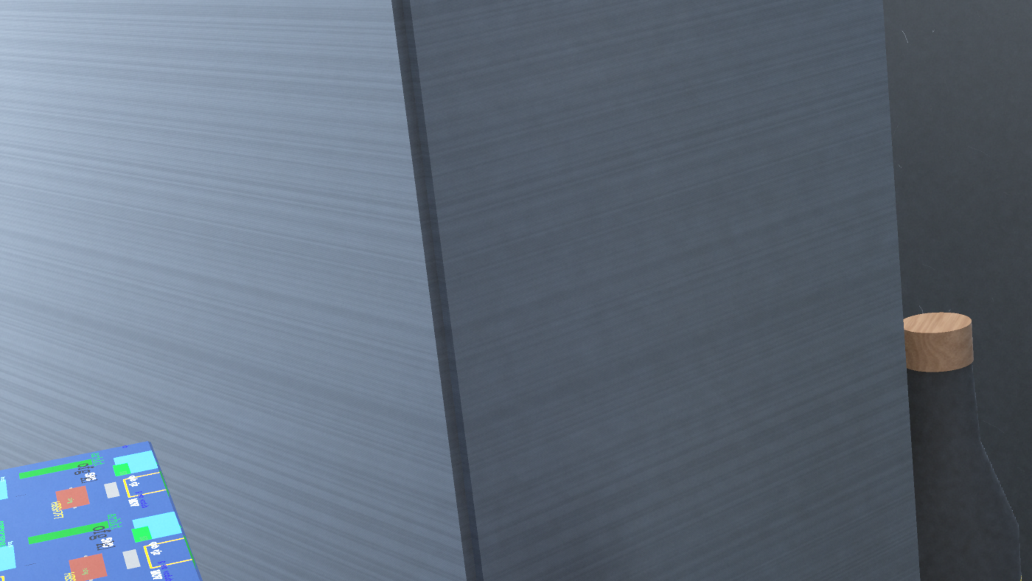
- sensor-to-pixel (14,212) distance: 0.720 meters
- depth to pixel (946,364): 0.792 meters
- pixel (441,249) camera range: 0.516 meters
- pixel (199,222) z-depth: 0.610 meters
